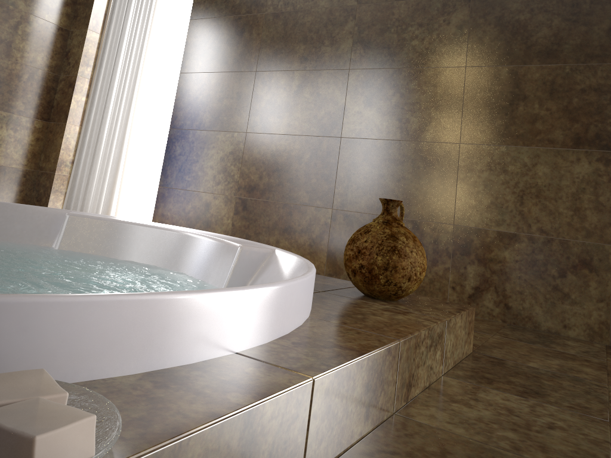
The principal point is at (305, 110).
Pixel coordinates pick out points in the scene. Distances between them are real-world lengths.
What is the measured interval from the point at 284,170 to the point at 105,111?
4.75ft

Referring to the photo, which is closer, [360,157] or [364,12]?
[360,157]

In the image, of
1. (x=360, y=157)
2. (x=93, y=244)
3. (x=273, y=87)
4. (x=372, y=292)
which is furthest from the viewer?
(x=273, y=87)

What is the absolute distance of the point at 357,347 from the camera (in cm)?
84

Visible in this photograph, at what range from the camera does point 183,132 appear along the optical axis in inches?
123

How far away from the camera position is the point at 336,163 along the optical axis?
8.43ft

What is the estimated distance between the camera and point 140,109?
399cm

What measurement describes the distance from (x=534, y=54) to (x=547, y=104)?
9.0 inches

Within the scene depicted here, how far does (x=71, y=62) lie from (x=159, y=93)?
0.67 metres

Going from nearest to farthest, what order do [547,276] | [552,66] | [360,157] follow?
[547,276]
[552,66]
[360,157]

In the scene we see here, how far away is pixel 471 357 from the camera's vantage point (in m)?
1.40

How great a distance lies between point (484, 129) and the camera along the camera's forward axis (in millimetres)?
2260

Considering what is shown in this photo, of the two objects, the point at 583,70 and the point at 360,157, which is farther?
the point at 360,157

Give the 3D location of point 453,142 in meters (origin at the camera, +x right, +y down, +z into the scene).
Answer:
(0.66, 0.15, 2.31)

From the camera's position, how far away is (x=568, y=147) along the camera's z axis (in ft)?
6.83

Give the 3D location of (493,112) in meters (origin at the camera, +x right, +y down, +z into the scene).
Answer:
(0.82, 0.01, 2.26)

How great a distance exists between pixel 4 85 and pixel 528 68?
3.26 metres

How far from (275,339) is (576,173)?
5.46 ft

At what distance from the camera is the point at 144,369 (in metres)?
0.59

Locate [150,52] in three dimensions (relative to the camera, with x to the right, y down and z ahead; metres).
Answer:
(-1.22, -0.46, 4.08)

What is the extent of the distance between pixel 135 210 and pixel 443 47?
8.67 ft

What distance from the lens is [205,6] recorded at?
3271 millimetres
